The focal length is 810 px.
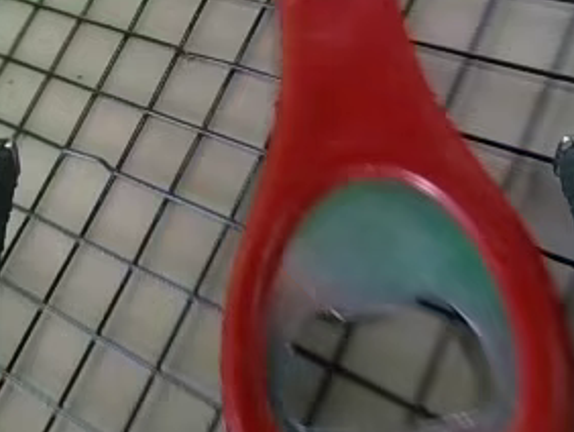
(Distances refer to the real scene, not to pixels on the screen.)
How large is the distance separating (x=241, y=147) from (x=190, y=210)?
0.71 inches

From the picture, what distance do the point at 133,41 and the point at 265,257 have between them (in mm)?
82

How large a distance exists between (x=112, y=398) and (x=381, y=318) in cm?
6.3

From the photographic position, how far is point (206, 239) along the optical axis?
6.89 inches

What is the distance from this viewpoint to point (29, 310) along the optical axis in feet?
0.624

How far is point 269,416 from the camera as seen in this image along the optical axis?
0.143 meters

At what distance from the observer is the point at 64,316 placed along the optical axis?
0.185 m

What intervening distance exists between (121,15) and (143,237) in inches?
2.54

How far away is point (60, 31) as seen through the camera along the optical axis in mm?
215

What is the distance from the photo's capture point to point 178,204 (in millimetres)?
182

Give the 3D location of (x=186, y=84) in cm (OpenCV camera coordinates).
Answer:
(-2.4, -3.2, 19.3)

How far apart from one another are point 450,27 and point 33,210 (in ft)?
0.357

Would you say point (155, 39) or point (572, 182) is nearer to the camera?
point (572, 182)

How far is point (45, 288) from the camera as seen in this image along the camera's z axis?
19.0 centimetres

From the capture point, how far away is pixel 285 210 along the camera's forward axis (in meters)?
0.156

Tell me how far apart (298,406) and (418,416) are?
2.1 centimetres

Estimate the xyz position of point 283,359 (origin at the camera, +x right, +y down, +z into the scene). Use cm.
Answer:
(-0.1, 2.5, 15.0)

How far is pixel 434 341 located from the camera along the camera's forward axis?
0.144 m

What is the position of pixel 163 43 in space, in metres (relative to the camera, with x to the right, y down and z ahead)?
(-0.031, -0.044, 0.199)
